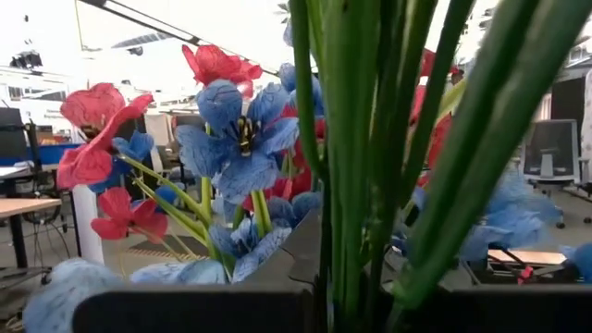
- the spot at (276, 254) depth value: 71 mm.
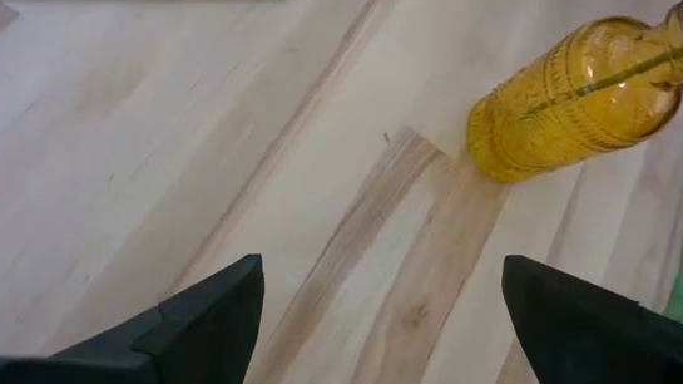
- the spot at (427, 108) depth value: 262 mm.
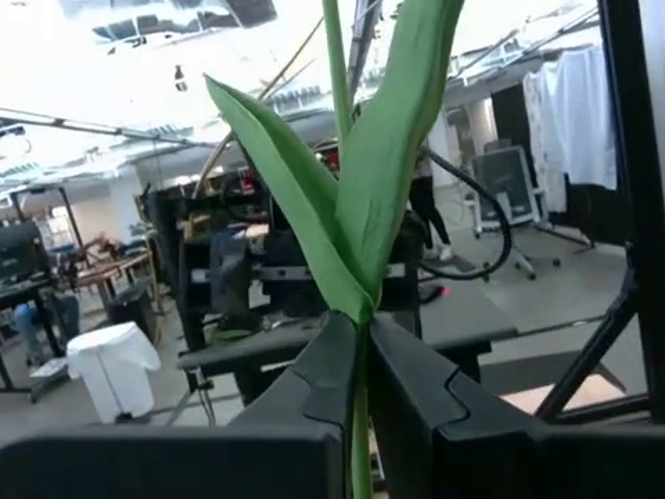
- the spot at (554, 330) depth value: 2830 mm.
